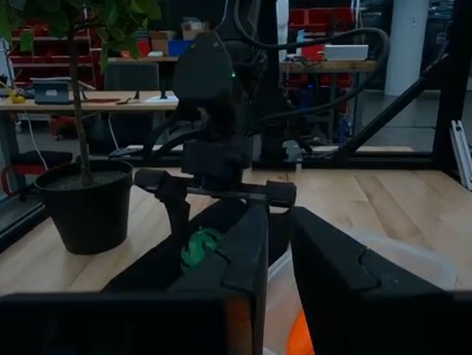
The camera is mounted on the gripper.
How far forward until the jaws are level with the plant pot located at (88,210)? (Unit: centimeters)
It's 29.3 cm.

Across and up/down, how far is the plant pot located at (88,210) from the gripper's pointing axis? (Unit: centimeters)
It's 21.4 cm to the left and 14.8 cm down.

